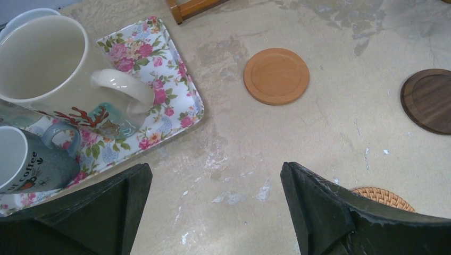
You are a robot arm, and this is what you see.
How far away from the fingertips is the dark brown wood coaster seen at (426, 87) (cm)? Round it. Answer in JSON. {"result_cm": 31}
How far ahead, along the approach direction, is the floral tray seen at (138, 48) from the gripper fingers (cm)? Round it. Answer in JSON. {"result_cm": 26}
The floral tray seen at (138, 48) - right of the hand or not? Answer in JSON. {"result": false}
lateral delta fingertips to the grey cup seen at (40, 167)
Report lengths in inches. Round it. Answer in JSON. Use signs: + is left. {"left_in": 8}
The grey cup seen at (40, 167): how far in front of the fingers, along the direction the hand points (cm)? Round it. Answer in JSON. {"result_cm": 5}
